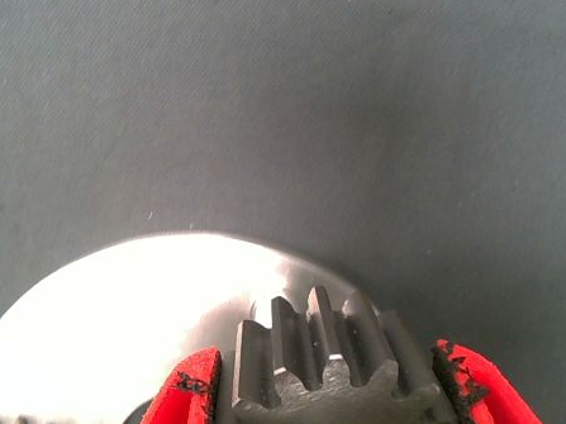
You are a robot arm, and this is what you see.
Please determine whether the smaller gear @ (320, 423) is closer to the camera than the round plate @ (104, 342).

Yes

